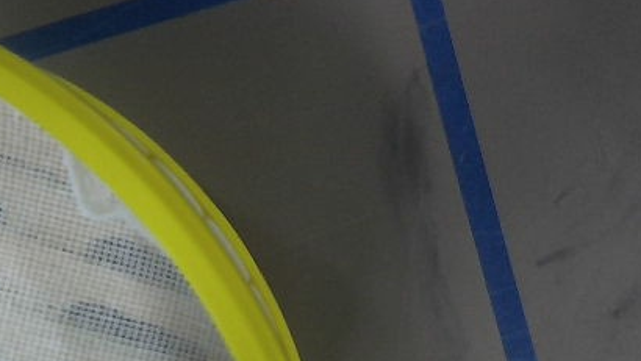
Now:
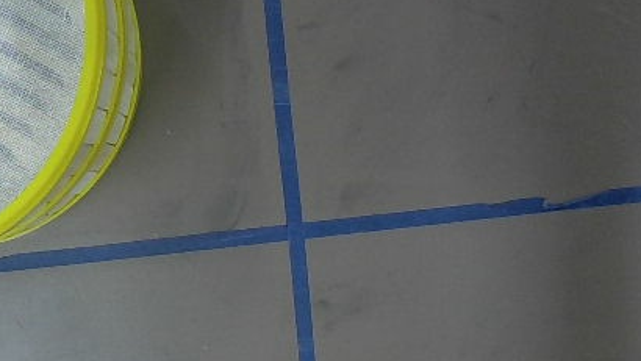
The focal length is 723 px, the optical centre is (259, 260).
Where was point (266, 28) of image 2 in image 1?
[484, 275]
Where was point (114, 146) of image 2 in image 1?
out of view
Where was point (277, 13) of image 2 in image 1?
[498, 246]
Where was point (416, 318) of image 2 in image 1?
out of view
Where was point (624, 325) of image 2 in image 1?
out of view
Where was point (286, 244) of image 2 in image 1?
out of view
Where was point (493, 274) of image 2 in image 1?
out of view
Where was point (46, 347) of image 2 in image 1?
out of view
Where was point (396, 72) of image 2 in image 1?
out of view
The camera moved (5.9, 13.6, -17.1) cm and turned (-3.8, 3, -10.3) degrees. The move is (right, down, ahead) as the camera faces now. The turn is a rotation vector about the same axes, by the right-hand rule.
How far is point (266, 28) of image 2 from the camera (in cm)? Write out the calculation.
Same point in image 1: (484, 275)
Lens distortion: small
Corrected for the turn = (484, 275) rotated by (3.8, -3, 10.3) degrees = (441, 263)
Parallax in y = 263 − 28 = 235 px
Pixels from centre = 263 − 260 = 3 px
Depth = (focal length × move down − pixels from centre × move ahead) / parallax = (723 × 13.6 − 3 × (-17.1)) / 235 = (9832.8 − (-51.3)) / 235 = 9884.1 / 235 = 42.1 cm
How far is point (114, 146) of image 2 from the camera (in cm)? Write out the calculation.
Same point in image 1: out of view, so can't triangulate
Estimated depth ≈ 40.3 cm
